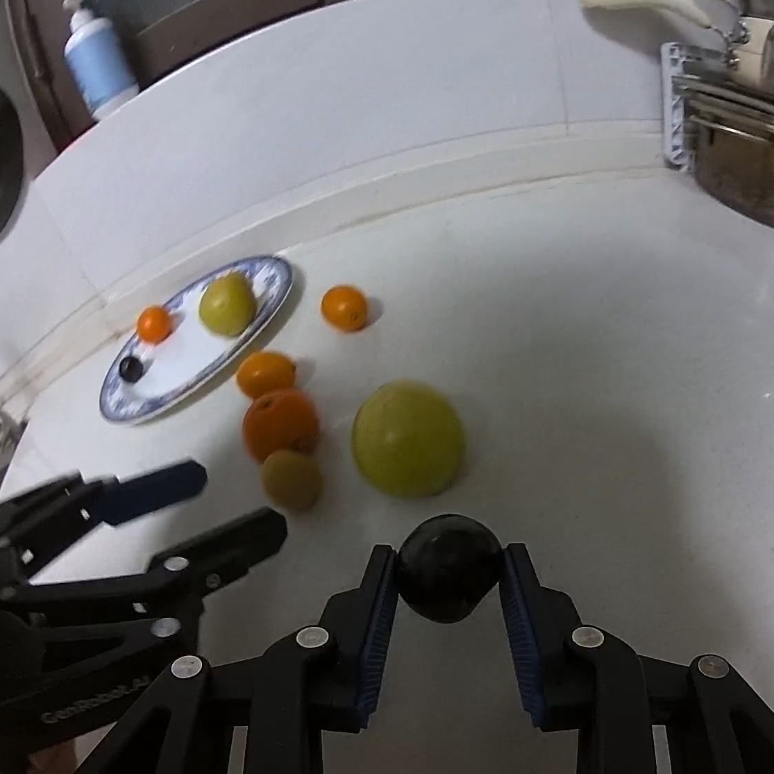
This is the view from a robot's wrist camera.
Under the rule 'ignore the dark round fruit at (448, 566) unless it is the farther of it and the large fruit at (409, 435) from the lens', is the dark round fruit at (448, 566) ignored?
A. no B. yes

B.

Suppose a sound pulse were emitted from the camera. Which would it hit sooner, the large fruit at (409, 435) or the dark round fruit at (448, 566)?
A. the dark round fruit B. the large fruit

A.

